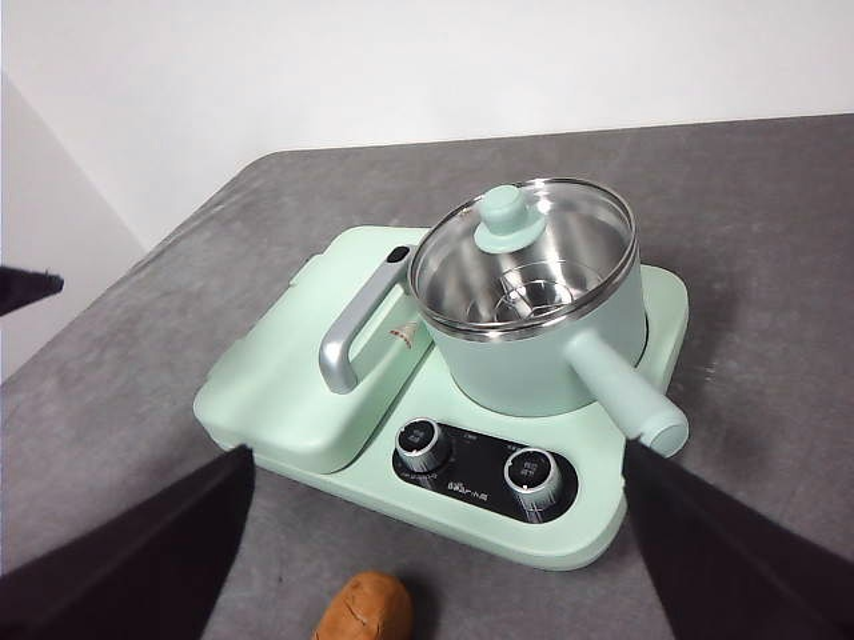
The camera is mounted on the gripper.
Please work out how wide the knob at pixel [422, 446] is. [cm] 3.3 centimetres.
